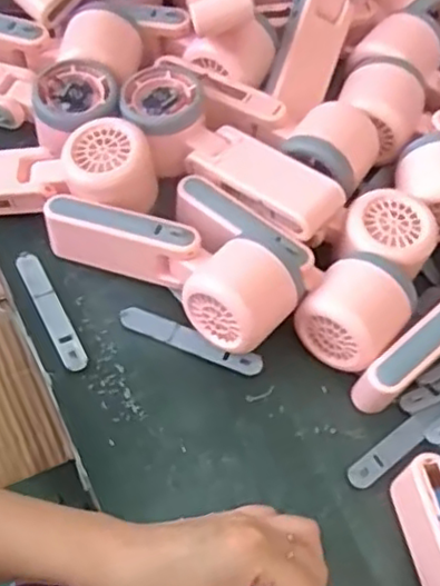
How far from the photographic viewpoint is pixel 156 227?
454 mm

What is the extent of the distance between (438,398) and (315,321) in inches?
3.66

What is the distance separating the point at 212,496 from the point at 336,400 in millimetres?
103

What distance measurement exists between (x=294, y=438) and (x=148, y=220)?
0.537 ft

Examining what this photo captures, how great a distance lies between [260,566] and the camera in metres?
0.339

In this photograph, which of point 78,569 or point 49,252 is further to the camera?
point 49,252

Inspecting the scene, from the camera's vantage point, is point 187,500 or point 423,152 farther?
point 423,152

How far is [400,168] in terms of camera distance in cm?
52.3

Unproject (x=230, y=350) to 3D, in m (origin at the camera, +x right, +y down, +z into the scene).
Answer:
(0.006, 0.037, 0.447)

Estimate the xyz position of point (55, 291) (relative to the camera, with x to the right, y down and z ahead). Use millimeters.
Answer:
(-110, 0, 469)

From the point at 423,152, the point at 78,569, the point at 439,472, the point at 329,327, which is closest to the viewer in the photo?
the point at 78,569

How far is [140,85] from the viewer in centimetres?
50.8

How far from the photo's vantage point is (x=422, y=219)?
476mm

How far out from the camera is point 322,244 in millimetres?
493

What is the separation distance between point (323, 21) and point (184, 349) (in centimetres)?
26.0

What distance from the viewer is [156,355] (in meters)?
0.455

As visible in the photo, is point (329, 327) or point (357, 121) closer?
point (329, 327)

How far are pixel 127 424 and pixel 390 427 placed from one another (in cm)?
16.4

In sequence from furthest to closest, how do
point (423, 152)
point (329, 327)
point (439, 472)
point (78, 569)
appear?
point (423, 152), point (329, 327), point (439, 472), point (78, 569)

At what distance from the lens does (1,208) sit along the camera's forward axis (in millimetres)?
490

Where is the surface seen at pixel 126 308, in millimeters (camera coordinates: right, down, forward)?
(-62, 11, 468)

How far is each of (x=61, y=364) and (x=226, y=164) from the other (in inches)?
6.67

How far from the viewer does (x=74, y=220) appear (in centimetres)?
46.2
